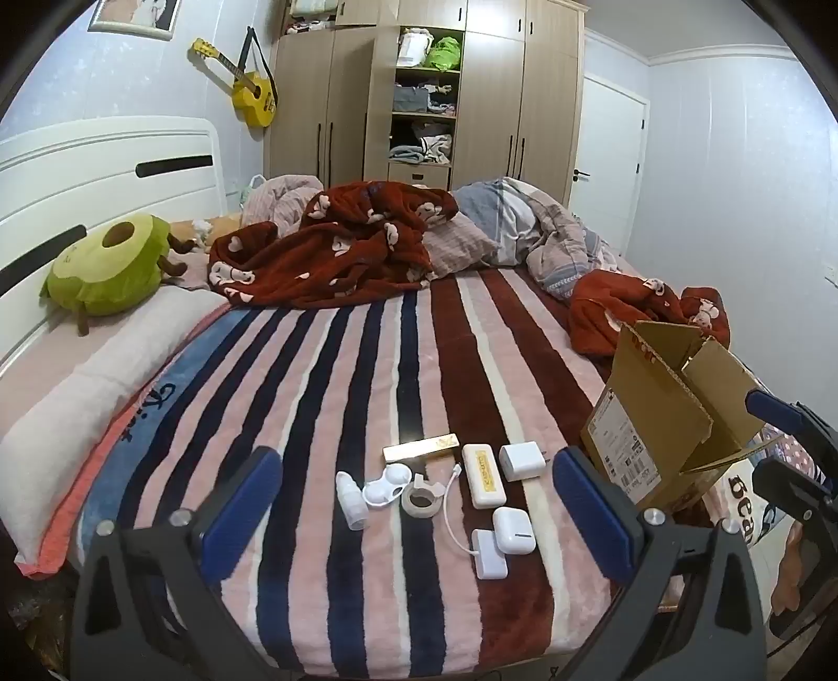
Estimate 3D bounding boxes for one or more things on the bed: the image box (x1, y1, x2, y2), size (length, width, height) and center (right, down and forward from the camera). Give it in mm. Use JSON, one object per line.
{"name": "small white bottle", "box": [336, 471, 369, 531], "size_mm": [63, 24, 18], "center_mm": [-69, 163, 293]}
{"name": "white square device", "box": [499, 442, 546, 481], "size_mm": [48, 37, 24], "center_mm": [119, 143, 341]}

